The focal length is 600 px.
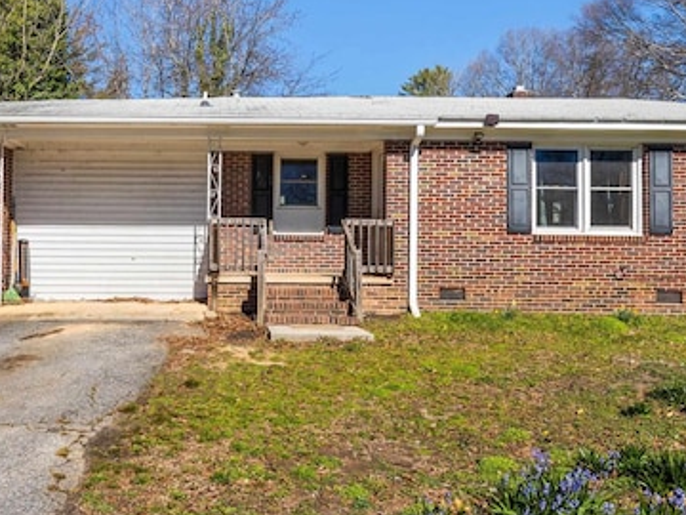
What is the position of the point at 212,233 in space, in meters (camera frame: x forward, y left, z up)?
(9.41, 2.08, 0.39)

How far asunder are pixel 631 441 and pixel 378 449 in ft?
6.04

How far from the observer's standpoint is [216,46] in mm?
22688

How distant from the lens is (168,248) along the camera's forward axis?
10.7 meters

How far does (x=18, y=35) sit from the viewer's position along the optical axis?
1878cm

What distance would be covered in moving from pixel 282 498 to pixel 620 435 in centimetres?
266

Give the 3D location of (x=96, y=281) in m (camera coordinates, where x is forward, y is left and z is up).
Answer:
(10.59, 4.43, -0.41)

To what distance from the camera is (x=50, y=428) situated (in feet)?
15.1

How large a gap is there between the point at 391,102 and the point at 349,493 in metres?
10.0

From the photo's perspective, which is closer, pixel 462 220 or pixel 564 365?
pixel 564 365

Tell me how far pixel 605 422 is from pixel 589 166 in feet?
19.0

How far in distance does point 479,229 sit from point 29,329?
264 inches

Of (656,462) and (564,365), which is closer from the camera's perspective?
(656,462)

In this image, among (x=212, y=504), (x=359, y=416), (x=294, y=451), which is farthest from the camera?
(x=359, y=416)

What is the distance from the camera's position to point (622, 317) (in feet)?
31.7

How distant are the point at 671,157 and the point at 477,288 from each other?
369 centimetres

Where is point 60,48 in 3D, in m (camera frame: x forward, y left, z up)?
(19.63, 9.81, 7.22)

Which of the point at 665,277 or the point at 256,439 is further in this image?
the point at 665,277

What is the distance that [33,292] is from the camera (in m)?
10.4

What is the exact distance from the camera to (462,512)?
137 inches

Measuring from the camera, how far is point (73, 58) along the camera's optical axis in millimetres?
20229

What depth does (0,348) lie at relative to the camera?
22.9 ft

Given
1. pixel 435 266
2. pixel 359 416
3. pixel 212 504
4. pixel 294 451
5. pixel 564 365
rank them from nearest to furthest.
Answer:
pixel 212 504 < pixel 294 451 < pixel 359 416 < pixel 564 365 < pixel 435 266
